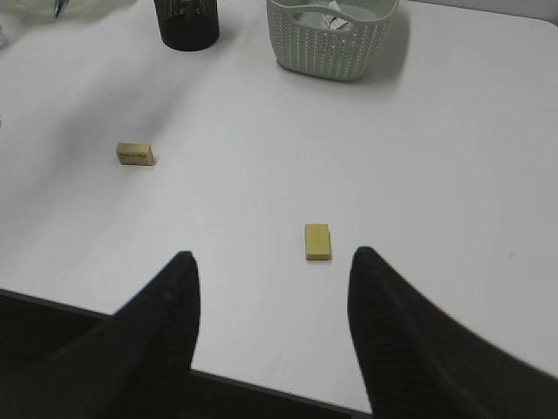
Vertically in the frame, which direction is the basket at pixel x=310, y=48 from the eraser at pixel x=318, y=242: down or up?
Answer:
up
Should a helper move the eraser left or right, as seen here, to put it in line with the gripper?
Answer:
left
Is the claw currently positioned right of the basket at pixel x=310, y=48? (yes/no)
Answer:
no
